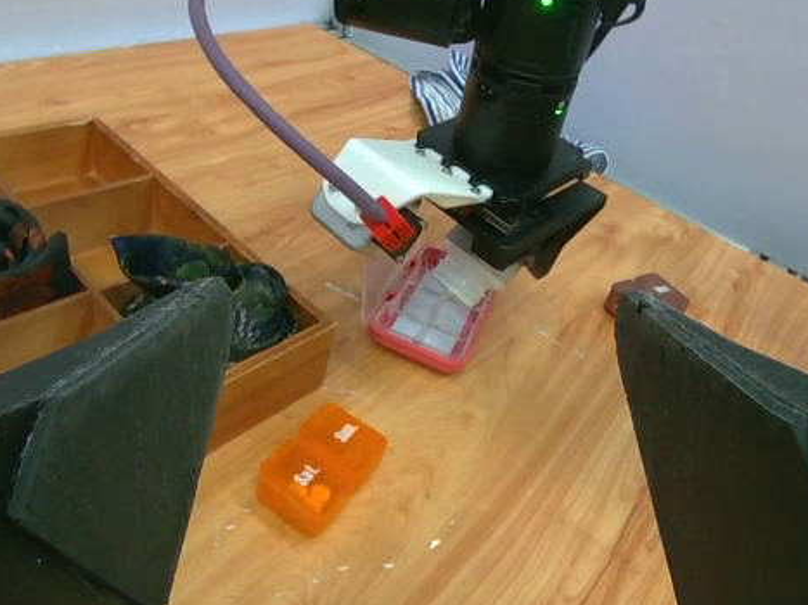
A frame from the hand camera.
How long is the orange block at (312, 476) in actual size?
A. 3.8 inches B. 2.2 inches

B. 2.2 inches

Do you think the striped cloth or the orange block at (312, 476) is closer to the camera?
A. the striped cloth B. the orange block

B. the orange block

check: width of the orange block at (312, 476) < 2 inches?
A. Yes B. No

A. Yes

